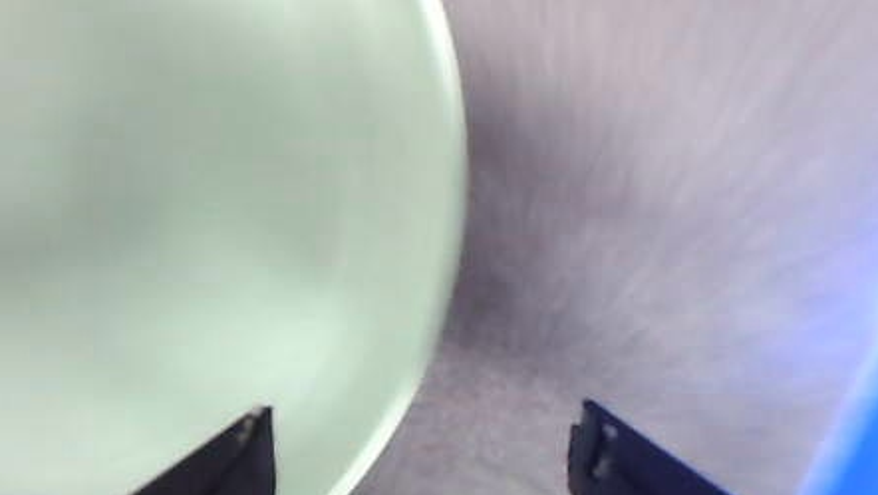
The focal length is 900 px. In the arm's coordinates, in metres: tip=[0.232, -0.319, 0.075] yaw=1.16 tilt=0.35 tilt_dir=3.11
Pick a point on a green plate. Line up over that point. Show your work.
Green plate: at (76, 171)
Going straight down, the gripper lands at: (466, 361)
Gap right in the picture ≈ -0.084 m
Gap up in the picture ≈ 0.043 m
Picture right, in the arm's axes = (cos(yaw), sin(yaw)) = (cos(1.16), sin(1.16)) = (0.399, 0.917)
Picture up, in the arm's axes = (-sin(yaw), cos(yaw)) = (-0.917, 0.399)
Move = gap right · picture right + gap up · picture up = -0.084 · (0.399, 0.917) + 0.043 · (-0.917, 0.399) = (-0.073, -0.060) m
Goal = tip + move = (0.232, -0.319) + (-0.073, -0.060) = (0.159, -0.379) m
Length of the move = √((-0.073)² + (-0.060)²) = 0.094 m
Lined up to begin with (within 0.02 m)? 0.094 ≥ 0.02, so no
